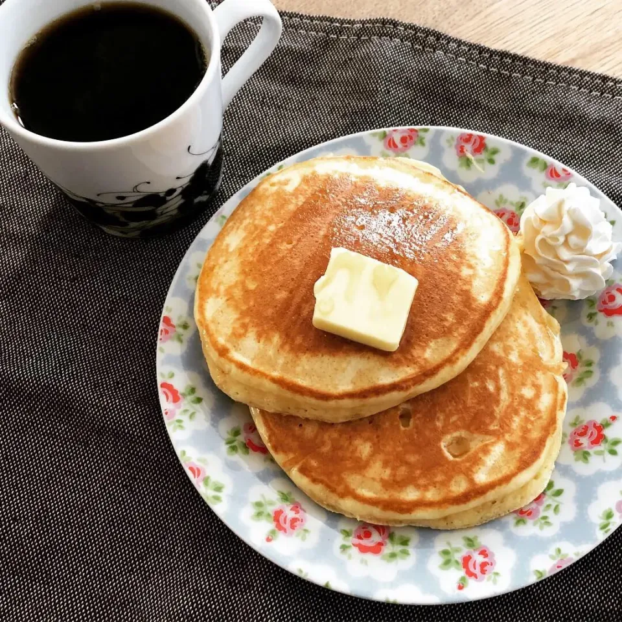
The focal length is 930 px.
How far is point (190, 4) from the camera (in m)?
0.344
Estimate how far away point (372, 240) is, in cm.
34.9
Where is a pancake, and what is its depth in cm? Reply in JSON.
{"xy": [298, 254], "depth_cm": 35.2}
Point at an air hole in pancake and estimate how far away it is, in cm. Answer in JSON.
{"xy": [462, 444], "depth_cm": 33.7}
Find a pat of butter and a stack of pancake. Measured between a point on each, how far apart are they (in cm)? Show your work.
Pat of butter: pixel (363, 300), depth: about 32.7 cm
Stack of pancake: pixel (368, 397), depth: about 32.5 cm
Offset in the image plane: about 3.4 cm
Depth offset = 32.7 - 32.5 = 0.2 cm
Straight-line distance = sqrt(offset in the image plane^2 + depth offset^2) = sqrt(3.4^2 + 0.2^2) = 3.4 cm
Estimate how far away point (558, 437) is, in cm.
34.2
